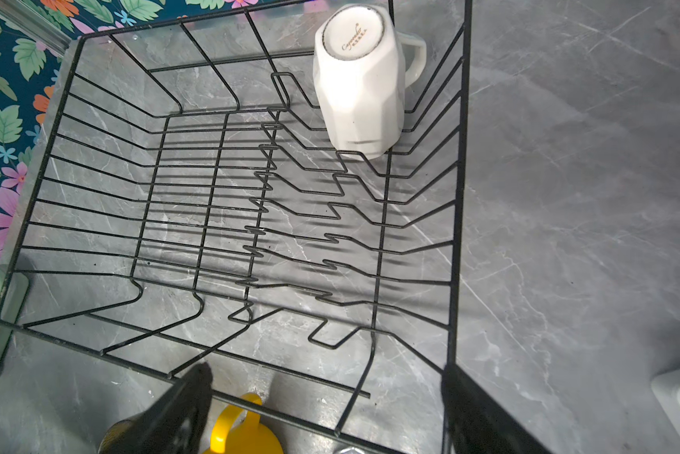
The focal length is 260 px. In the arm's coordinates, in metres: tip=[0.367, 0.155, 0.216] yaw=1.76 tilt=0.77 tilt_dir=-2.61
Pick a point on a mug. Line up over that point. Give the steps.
Mug: pixel (361, 77)
Where the gripper would land: (377, 324)
Gap right in the image ~ 0.012 m (measured parallel to the ground, though from here the point appears left of the landing spot)
Gap up in the image ~ 0.168 m
Image right, in the arm's axes = (cos(yaw), sin(yaw)) = (cos(1.76), sin(1.76)) = (-0.188, 0.982)
Image up, in the arm's axes = (-sin(yaw), cos(yaw)) = (-0.982, -0.188)
Move = gap right * image right + gap up * image up = 0.012 * (-0.188, 0.982) + 0.168 * (-0.982, -0.188) = (-0.167, -0.020) m
New position = tip + move = (0.367, 0.155) + (-0.167, -0.020) = (0.200, 0.135) m
Distance to move = sqrt((-0.167)**2 + (-0.020)**2) = 0.168 m
Lined up before moving (within 0.02 m)? 0.168 >= 0.02, so no
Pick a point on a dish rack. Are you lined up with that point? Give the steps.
Dish rack: pixel (233, 213)
Where the gripper would land: (377, 324)
Gap right in the image ~ -0.185 m
Gap up in the image ~ 0.129 m
Image right, in the arm's axes = (cos(yaw), sin(yaw)) = (cos(1.76), sin(1.76)) = (-0.188, 0.982)
Image up, in the arm's axes = (-sin(yaw), cos(yaw)) = (-0.982, -0.188)
Move = gap right * image right + gap up * image up = -0.185 * (-0.188, 0.982) + 0.129 * (-0.982, -0.188) = (-0.092, -0.206) m
New position = tip + move = (0.367, 0.155) + (-0.092, -0.206) = (0.275, -0.051) m
Distance to move = sqrt((-0.092)**2 + (-0.206)**2) = 0.226 m
Lined up (within 0.02 m)? 0.226 >= 0.02, so no
